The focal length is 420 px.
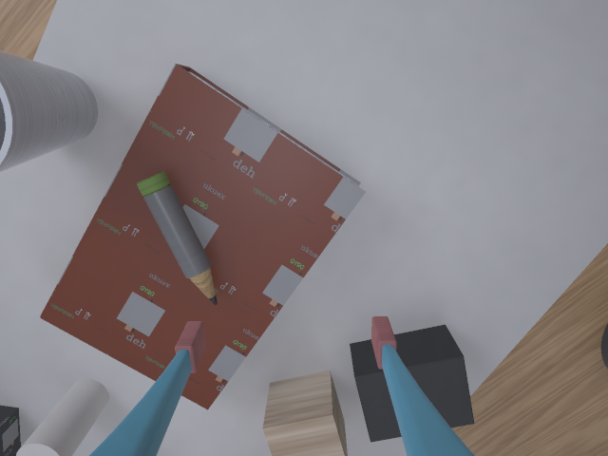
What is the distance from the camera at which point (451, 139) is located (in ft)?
0.91

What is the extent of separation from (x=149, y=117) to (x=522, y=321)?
11.54 inches

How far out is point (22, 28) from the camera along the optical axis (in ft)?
0.87

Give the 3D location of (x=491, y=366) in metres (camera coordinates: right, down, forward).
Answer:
(0.144, 0.106, 0.326)

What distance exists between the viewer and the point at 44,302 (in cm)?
31.9

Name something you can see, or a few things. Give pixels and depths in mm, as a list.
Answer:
- marker [179, 232]: 251 mm
- box [428, 370]: 280 mm
- cylinder [67, 421]: 297 mm
- cup [41, 109]: 209 mm
- book [235, 218]: 265 mm
- cube [305, 417]: 288 mm

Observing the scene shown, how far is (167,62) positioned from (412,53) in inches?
6.05

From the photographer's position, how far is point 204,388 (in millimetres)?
302

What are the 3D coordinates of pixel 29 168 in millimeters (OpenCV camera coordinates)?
(-187, -41, 290)

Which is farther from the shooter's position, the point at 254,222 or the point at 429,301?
the point at 429,301

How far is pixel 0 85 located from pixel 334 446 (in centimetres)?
28.1

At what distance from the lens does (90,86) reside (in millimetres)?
273

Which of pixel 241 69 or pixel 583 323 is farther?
pixel 583 323

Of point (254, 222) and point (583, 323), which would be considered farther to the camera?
point (583, 323)

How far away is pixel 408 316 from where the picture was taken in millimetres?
316

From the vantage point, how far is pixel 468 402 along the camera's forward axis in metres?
0.29

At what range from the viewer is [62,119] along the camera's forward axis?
0.23m

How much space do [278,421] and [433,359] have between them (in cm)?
11.3
